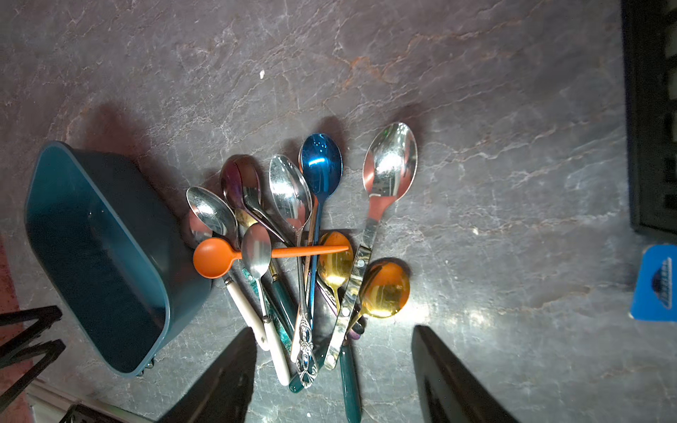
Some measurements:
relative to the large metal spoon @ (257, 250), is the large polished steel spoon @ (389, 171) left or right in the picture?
right
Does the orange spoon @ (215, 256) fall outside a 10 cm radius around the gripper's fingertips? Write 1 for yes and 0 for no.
1
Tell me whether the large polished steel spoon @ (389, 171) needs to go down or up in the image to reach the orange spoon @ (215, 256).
down
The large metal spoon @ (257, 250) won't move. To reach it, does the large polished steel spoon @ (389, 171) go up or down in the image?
down
